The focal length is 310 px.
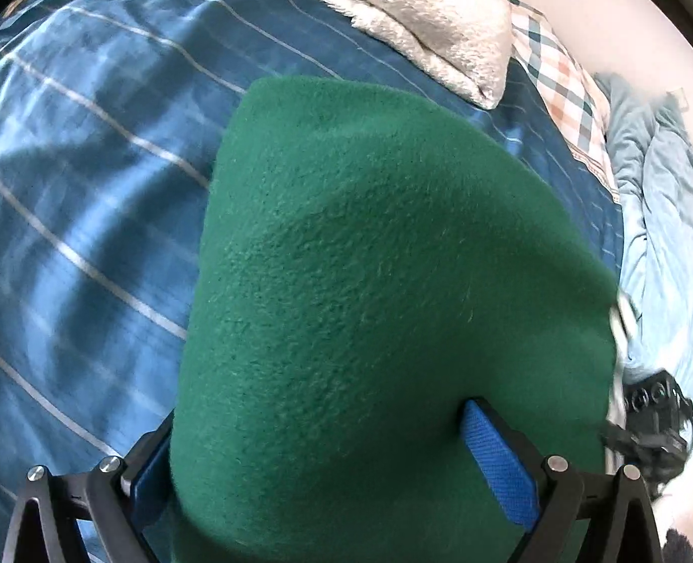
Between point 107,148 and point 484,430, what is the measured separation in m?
0.209

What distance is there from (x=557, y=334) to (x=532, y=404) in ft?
0.114

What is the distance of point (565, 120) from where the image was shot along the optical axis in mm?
412

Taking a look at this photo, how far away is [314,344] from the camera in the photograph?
2.90 inches

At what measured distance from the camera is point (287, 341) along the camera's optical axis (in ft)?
0.238

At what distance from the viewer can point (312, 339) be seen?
0.242 ft

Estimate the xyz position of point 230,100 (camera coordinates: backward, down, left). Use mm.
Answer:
(-151, -109, 66)

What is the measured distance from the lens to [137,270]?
11.6 cm

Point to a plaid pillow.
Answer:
[567, 91]

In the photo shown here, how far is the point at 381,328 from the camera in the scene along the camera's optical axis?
0.080m

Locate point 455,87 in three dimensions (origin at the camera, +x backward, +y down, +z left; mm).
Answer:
(-261, -203, -114)

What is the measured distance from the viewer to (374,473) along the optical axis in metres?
0.082

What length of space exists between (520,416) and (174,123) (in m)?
0.223

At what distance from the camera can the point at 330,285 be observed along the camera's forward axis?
7.6 cm

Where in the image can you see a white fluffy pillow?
(431, 31)

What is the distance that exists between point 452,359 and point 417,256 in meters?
0.037

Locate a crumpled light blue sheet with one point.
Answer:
[671, 227]

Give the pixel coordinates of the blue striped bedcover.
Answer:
[60, 207]

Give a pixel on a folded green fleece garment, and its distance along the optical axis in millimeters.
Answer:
(371,293), 79 millimeters

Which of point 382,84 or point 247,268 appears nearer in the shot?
point 247,268

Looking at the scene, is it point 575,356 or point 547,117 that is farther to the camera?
point 547,117

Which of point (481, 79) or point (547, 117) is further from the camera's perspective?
point (547, 117)
